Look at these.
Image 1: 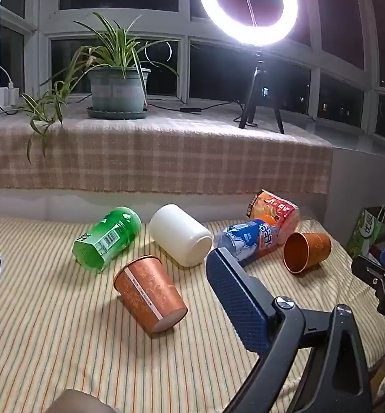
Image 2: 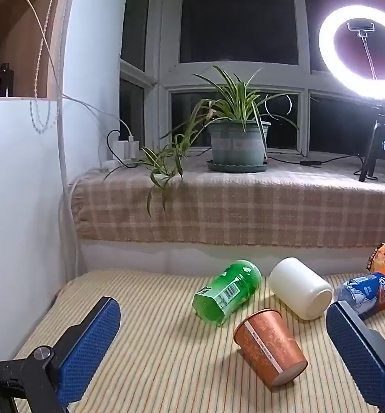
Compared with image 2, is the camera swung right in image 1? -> Yes
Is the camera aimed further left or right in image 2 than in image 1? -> Left
